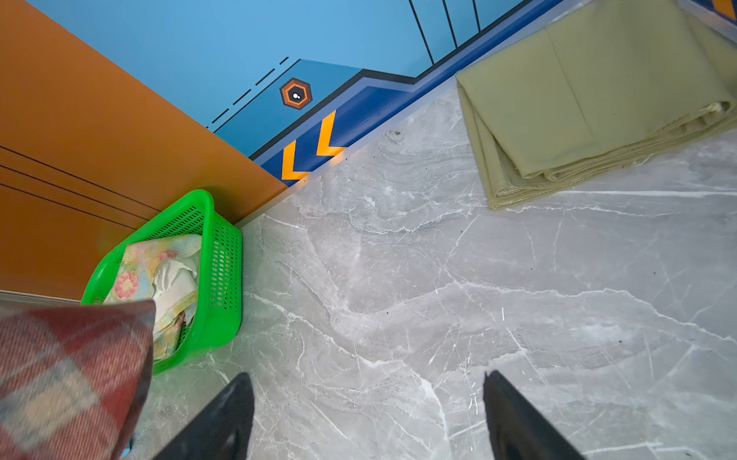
[request] Need depth of the surface at column 452, row 24 from the camera. (Unit: cm) Reply in plain English.
[reply] From the viewpoint of this photo, the surface at column 452, row 24 is 38.9 cm away.
[request] Taking depth into account, what's the distance between the olive-green skirt seen at column 588, row 91 and the surface at column 485, row 245 (cm)? Reply in plain English.
[reply] The straight-line distance between the olive-green skirt seen at column 588, row 91 and the surface at column 485, row 245 is 18.4 cm.
[request] I want the one farther from the camera, the floral skirt seen at column 154, row 268 or the surface at column 269, row 9. Reply in plain English.
[reply] Of the floral skirt seen at column 154, row 268 and the surface at column 269, row 9, the more distant from the viewpoint is the floral skirt seen at column 154, row 268.
[request] Can you tell how far the olive-green skirt seen at column 588, row 91 is from the camera (cm)? Reply in plain English.
[reply] Seen from the camera, the olive-green skirt seen at column 588, row 91 lies at a depth of 29.8 cm.
[request] Depth to the surface at column 390, row 93, please. (Unit: cm) Reply in plain English.
[reply] The camera is separated from the surface at column 390, row 93 by 44.9 cm.
[request] depth from camera for the surface at column 220, row 48
(Unit: cm) Reply in plain English.
[reply] The camera's distance to the surface at column 220, row 48 comes out to 34.4 cm.
